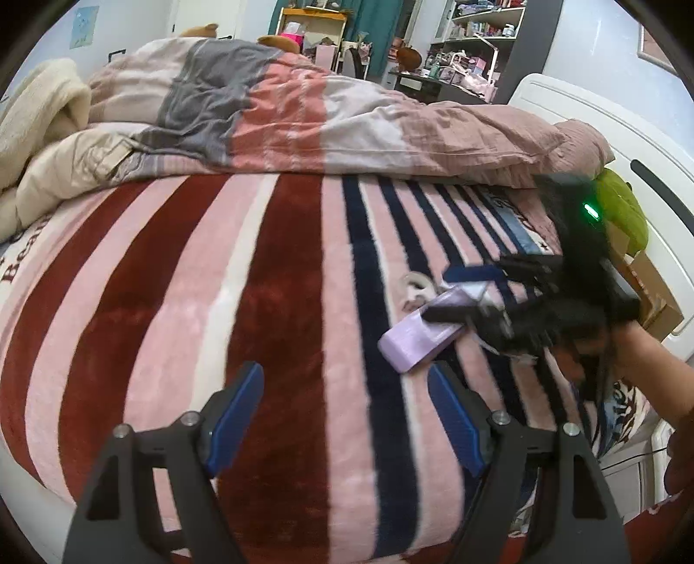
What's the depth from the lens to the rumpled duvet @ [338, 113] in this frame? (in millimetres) 407 millimetres
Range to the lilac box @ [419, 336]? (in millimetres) 214 millimetres
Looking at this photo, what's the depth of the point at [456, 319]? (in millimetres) 181 millimetres
